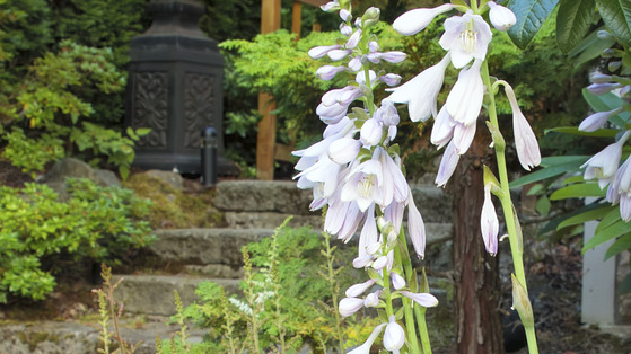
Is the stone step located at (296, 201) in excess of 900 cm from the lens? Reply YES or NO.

NO.

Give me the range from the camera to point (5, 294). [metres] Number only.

4.123

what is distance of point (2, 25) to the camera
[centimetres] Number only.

515.8

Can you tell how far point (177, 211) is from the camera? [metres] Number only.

4.934

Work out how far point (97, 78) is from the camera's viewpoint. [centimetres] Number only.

539.5

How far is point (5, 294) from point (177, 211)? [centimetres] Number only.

96.3

